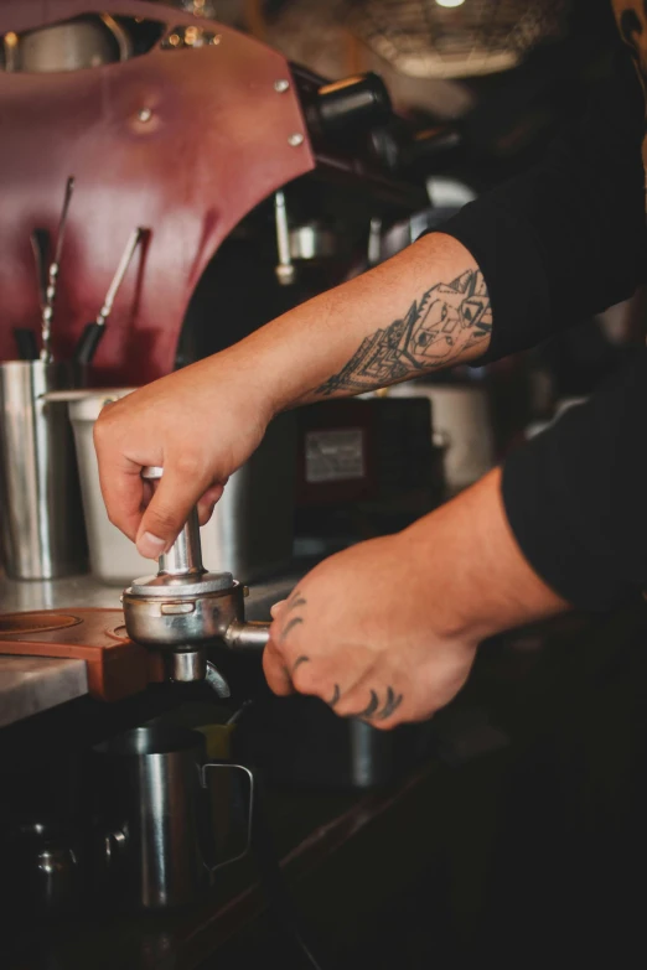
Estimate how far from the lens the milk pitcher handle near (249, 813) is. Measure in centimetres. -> 93.4
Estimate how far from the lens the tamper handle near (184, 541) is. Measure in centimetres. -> 84.3
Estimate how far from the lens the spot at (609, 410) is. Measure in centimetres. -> 70.4
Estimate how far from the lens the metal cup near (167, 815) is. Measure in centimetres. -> 91.6
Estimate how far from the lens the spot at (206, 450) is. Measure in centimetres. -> 85.8
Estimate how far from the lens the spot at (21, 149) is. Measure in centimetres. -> 118.4
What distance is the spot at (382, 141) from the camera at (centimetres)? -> 127.1
